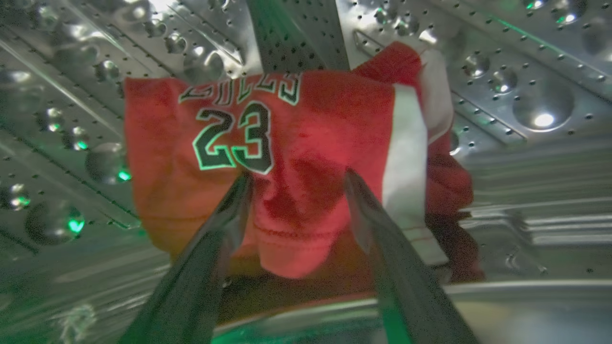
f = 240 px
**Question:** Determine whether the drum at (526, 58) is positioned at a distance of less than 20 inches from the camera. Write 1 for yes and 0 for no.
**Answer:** 1

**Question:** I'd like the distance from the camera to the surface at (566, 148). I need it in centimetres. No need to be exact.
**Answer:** 24 centimetres

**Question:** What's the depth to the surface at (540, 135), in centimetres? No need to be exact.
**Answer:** 25 centimetres

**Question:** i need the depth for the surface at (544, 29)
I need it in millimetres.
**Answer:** 227 millimetres

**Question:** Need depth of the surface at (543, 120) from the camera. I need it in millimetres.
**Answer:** 247 millimetres

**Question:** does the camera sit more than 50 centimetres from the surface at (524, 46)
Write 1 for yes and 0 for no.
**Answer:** 0

